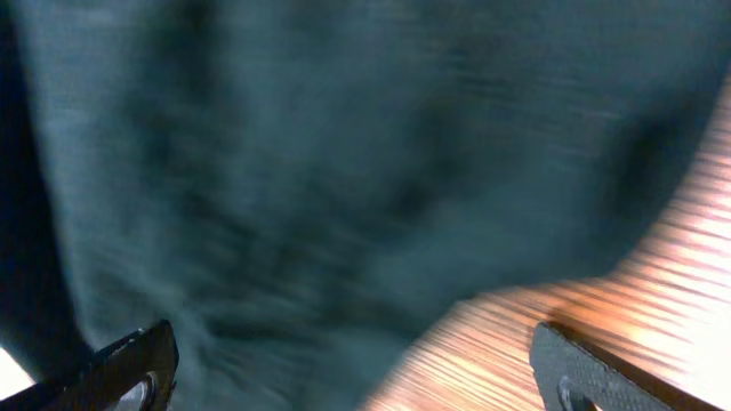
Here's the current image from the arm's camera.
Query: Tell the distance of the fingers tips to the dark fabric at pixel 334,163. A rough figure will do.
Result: About 2 inches.
